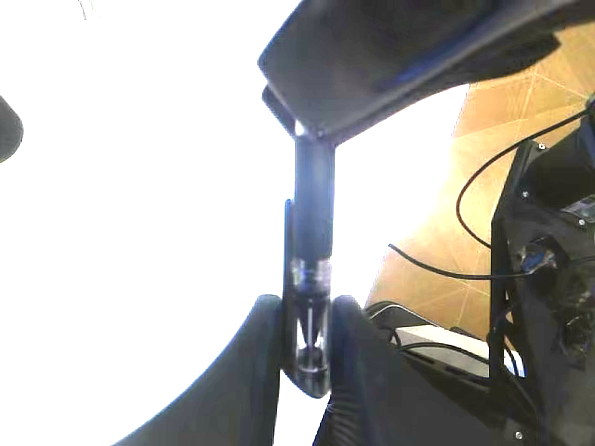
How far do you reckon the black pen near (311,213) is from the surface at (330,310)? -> 2.4 centimetres
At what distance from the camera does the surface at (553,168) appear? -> 57.5 centimetres
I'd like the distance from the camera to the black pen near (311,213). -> 9.7 centimetres
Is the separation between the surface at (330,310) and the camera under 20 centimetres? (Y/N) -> Y
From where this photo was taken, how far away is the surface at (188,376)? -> 44.7 centimetres
